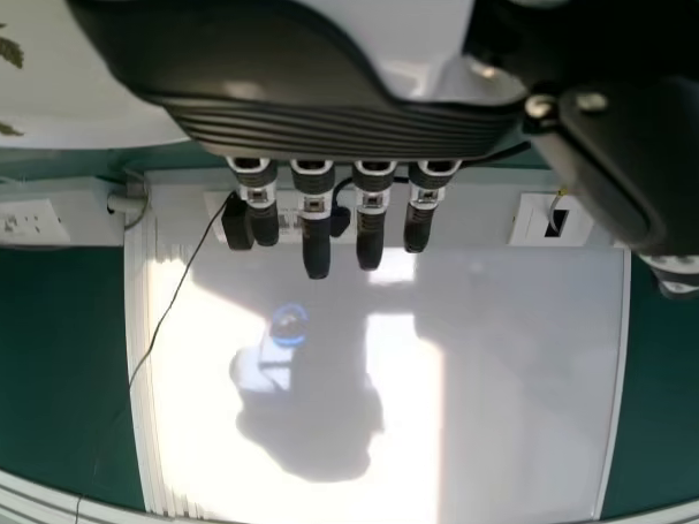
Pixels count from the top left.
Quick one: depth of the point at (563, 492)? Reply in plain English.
Roughly 57.3 cm.

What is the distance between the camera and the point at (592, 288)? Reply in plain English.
Roughly 56.5 cm from the viewpoint.

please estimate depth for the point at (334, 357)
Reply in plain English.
The depth is 57.9 cm.

